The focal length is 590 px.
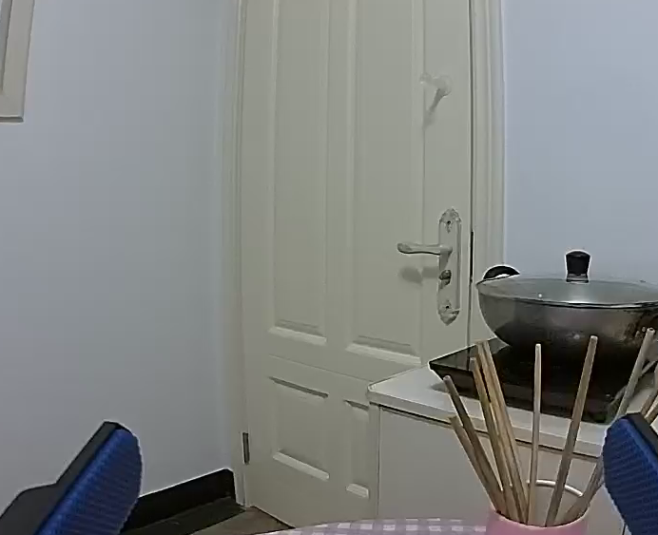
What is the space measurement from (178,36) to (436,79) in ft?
2.917

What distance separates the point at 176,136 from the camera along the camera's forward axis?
173.7 cm

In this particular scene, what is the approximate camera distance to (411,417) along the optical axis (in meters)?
0.782

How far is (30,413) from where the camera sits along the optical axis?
145.9 centimetres

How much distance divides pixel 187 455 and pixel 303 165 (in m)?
1.010

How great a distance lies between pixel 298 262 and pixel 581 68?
3.008 ft

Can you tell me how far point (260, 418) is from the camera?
1.821 metres

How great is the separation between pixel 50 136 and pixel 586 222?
1.352 m

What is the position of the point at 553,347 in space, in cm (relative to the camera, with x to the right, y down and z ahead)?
(30.8, 11.1, 76.6)

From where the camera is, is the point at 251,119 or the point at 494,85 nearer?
the point at 494,85

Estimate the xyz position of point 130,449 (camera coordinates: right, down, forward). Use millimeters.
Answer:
(-39, 36, 108)

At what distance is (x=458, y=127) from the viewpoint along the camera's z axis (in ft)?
4.093

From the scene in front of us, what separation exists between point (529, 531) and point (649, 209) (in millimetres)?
804

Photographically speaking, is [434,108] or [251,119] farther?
[251,119]

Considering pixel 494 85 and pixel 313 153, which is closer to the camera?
pixel 494 85

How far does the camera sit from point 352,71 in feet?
4.776

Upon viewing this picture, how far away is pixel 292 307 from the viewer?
167.6 cm

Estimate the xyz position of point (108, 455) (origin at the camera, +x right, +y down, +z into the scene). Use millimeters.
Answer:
(-41, 34, 99)

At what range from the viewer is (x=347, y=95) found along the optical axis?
1473 millimetres

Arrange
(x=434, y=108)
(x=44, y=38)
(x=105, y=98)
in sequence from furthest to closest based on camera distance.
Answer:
1. (x=105, y=98)
2. (x=44, y=38)
3. (x=434, y=108)

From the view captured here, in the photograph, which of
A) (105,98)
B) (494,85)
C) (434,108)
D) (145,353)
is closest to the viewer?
(494,85)

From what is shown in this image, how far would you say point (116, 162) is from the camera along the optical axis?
1608mm

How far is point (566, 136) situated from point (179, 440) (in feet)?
4.767
